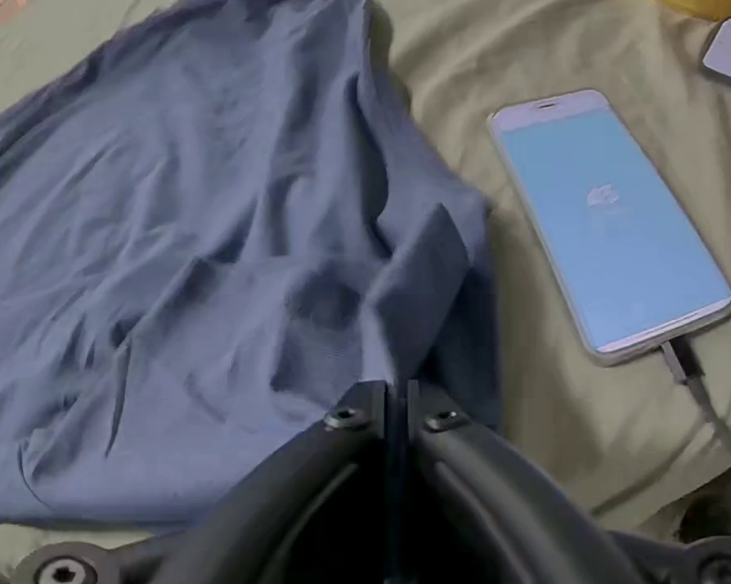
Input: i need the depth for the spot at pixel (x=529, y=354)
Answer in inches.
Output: Approx. 7.1 inches
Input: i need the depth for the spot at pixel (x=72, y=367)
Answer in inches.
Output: Approx. 8.4 inches
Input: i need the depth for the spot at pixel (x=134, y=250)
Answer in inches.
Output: Approx. 9.9 inches
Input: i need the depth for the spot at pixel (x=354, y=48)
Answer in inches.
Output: Approx. 11.4 inches
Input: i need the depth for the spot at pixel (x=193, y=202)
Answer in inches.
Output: Approx. 10.4 inches
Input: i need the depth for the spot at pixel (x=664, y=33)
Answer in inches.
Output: Approx. 9.8 inches
